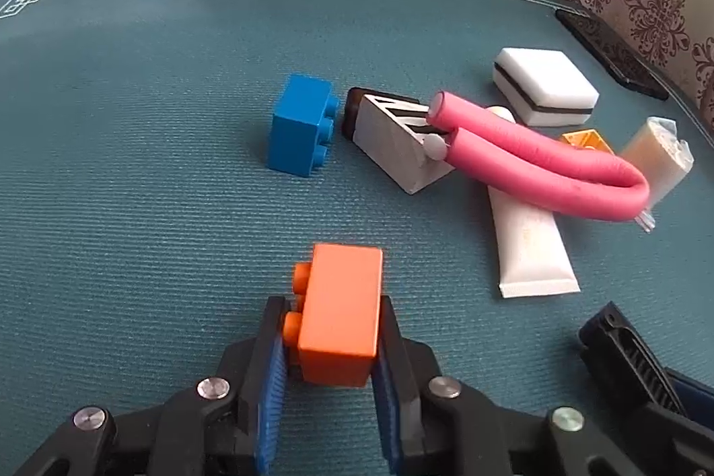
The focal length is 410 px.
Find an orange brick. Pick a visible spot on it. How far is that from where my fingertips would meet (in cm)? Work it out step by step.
Where the fingertips would meet: at (325, 311), depth ~ 13.1 cm
Orange brick: at (342, 316), depth ~ 9.7 cm
Forward = object depth - fingertip depth = 9.7 - 13.1 = -3.4 cm
Right of the fingertips ~ 0.4 cm
Down from the fingertips ~ -0.8 cm
Straight-line distance = sqrt(forward**2 + right**2 + down**2) = sqrt((-3.4)**2 + 0.4**2 + (-0.8)**2) = 3.5 cm
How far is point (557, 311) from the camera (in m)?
0.149
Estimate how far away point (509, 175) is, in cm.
15.0
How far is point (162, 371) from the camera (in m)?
0.119
